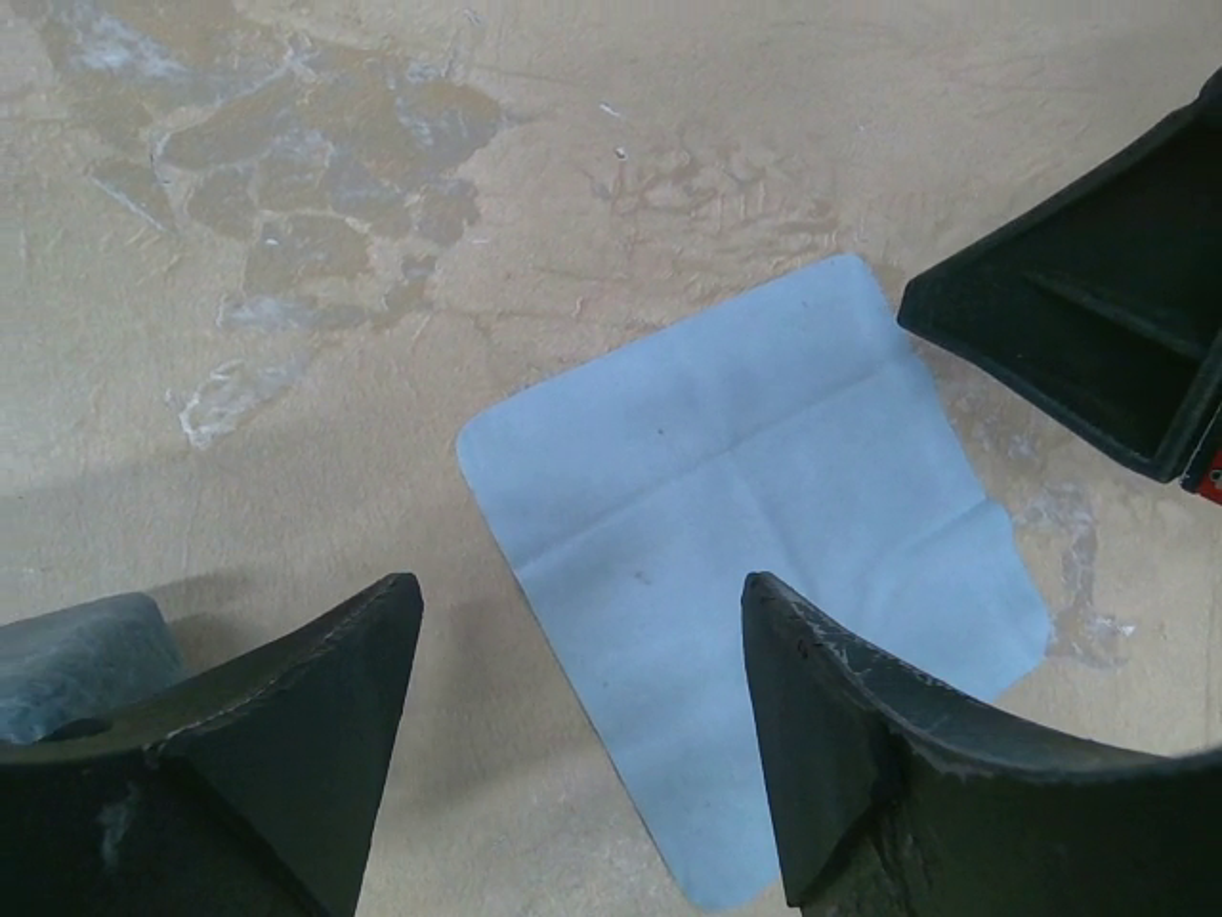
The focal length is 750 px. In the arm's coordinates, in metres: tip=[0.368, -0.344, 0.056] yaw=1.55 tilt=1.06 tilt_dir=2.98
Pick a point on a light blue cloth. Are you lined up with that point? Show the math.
Light blue cloth: at (770, 434)
Where the gripper would land if it went straight down: (547, 596)
Error right in the image: about 0.061 m
Error up in the image: about 0.045 m
Image right, in the arm's axes = (cos(yaw), sin(yaw)) = (cos(1.55), sin(1.55)) = (0.021, 1.000)
Image up, in the arm's axes = (-sin(yaw), cos(yaw)) = (-1.000, 0.021)
Move = error right * image right + error up * image up = 0.061 * (0.021, 1.000) + 0.045 * (-1.000, 0.021) = (-0.044, 0.062) m
New position = tip + move = (0.368, -0.344) + (-0.044, 0.062) = (0.324, -0.282) m
Distance to move = sqrt((-0.044)^2 + 0.062^2) = 0.076 m
Lined up (within 0.02 m)? 0.076 >= 0.02, so no
